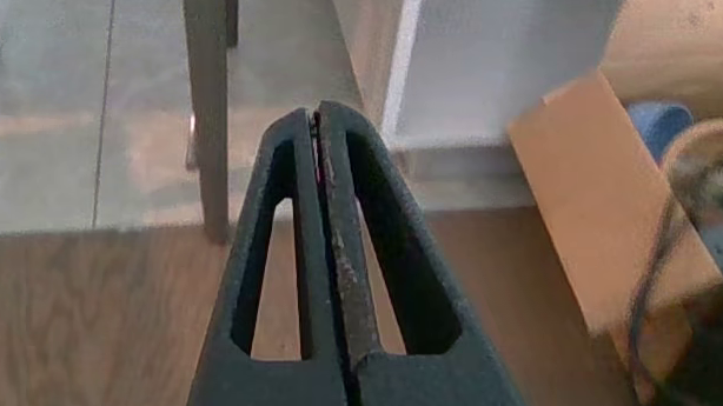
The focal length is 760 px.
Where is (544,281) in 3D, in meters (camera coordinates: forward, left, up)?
(0.938, -0.213, -0.092)

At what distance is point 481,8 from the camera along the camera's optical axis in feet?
3.650

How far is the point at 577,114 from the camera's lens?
84.9 cm

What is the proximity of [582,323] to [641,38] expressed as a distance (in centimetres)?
32.1

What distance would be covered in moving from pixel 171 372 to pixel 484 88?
0.518 meters

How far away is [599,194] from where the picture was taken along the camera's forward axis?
0.783m

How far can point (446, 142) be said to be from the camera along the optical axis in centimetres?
92.3

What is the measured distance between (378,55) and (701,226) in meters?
0.373

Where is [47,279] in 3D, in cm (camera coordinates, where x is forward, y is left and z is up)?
(84.9, 36.3, -9.0)

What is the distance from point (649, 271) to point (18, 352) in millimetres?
627

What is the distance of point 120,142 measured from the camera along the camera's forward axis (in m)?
1.012

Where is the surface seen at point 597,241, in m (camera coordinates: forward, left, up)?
(0.760, -0.222, -0.036)

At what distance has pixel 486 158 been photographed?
1040mm

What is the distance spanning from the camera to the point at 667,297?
2.266ft

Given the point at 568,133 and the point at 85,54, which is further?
the point at 85,54

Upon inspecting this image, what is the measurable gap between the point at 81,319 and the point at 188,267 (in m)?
0.136

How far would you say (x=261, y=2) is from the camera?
1.276m

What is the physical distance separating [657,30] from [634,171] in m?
0.179

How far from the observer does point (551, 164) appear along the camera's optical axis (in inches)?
33.11
